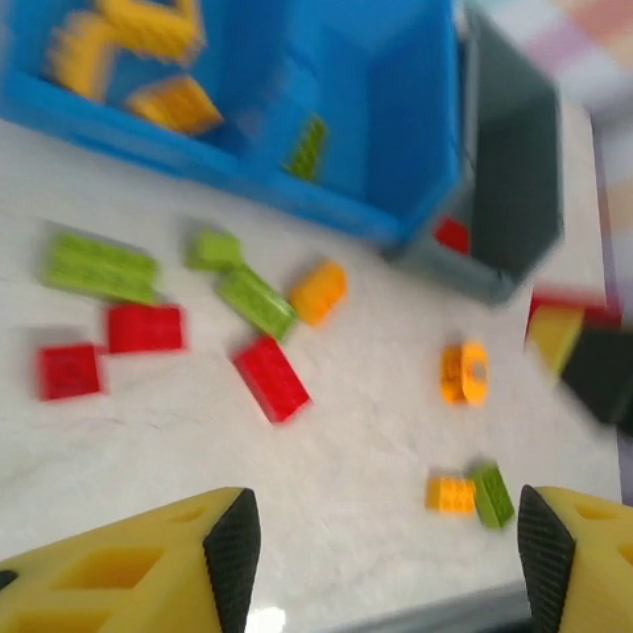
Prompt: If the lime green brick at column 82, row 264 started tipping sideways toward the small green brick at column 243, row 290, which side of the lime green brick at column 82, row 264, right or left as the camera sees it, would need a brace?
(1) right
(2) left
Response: (1)

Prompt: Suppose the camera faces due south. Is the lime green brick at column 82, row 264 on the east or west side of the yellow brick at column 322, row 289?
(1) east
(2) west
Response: (1)

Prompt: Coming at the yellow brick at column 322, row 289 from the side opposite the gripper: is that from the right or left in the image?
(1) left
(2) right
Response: (1)

